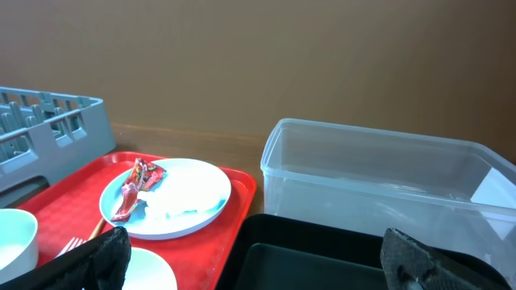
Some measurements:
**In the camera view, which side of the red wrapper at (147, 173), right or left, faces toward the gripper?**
right

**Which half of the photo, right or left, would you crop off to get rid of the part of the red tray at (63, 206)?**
left

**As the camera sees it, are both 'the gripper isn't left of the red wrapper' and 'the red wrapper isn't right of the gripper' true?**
yes

